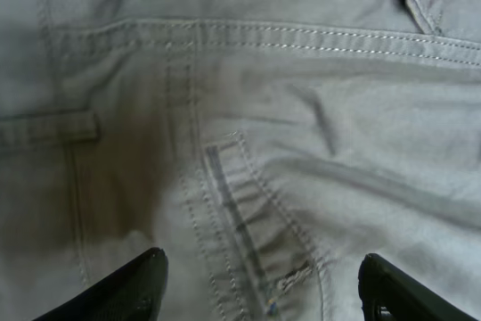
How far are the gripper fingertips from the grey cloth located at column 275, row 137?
Roughly 67 mm
